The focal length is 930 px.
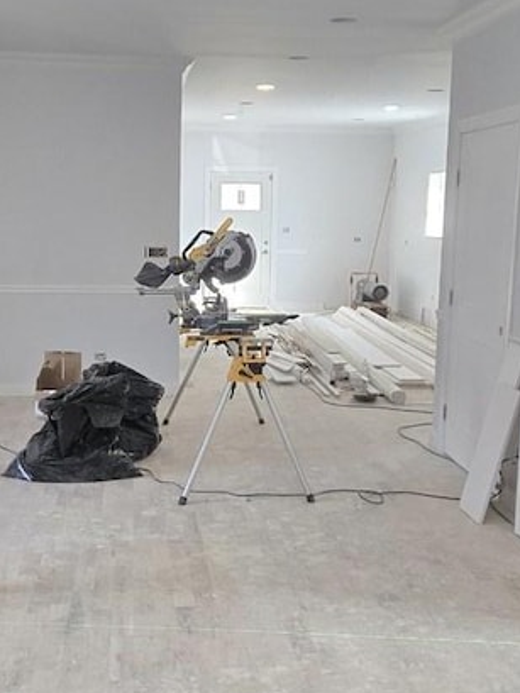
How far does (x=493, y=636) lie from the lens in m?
3.22

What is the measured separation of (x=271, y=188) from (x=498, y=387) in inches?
306

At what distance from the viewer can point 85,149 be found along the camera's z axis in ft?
22.4

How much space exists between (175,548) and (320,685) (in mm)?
1273

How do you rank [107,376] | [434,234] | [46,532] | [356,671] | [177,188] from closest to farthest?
[356,671], [46,532], [107,376], [177,188], [434,234]

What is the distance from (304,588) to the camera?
11.7ft

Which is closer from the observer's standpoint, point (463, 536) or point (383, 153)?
point (463, 536)

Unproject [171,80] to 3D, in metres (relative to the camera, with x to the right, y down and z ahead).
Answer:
(-0.65, -1.95, 6.82)

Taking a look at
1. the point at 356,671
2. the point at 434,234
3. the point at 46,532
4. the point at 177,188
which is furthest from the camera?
the point at 434,234

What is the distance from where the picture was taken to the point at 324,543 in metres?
4.07

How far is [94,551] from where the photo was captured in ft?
12.8

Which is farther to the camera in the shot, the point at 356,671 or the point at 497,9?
the point at 497,9

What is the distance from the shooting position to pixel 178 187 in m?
6.89

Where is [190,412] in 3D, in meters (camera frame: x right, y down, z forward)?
(-0.50, 0.47, 6.65)

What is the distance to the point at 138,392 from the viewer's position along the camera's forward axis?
5.54m

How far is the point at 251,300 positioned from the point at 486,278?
7.25m

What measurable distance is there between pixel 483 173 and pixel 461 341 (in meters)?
0.96

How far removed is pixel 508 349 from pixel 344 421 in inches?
85.1

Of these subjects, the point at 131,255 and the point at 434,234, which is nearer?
the point at 131,255

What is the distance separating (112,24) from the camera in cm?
544

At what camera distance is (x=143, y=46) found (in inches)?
245

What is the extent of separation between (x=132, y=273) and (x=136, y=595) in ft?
12.6

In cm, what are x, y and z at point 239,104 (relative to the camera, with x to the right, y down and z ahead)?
(-21, -243, 934)
